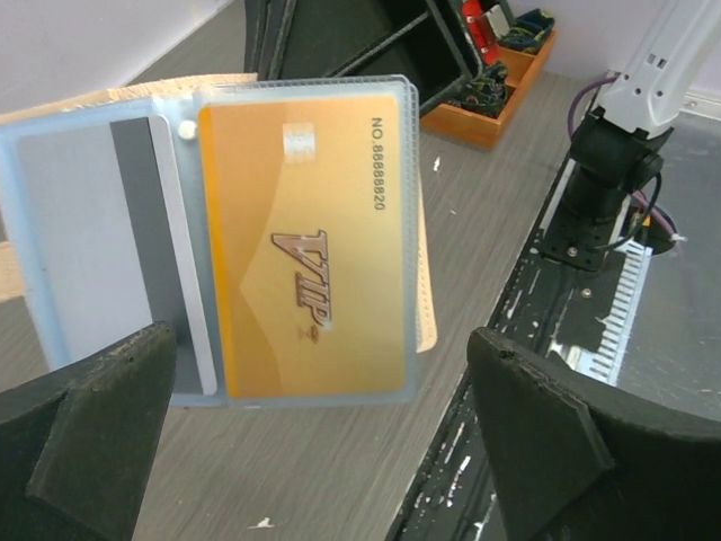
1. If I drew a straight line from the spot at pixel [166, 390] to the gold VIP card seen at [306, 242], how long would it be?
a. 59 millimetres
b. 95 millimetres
a
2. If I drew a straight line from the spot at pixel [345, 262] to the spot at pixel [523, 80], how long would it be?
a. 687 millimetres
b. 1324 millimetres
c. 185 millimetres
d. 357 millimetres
a
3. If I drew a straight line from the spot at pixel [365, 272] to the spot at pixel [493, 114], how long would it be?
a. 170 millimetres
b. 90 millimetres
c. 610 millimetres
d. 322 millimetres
c
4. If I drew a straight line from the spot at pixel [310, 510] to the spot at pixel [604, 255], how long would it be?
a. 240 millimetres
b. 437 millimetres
b
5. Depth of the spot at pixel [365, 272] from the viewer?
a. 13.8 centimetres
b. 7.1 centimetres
a
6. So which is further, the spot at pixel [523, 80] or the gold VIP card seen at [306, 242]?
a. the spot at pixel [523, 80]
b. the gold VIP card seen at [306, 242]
a
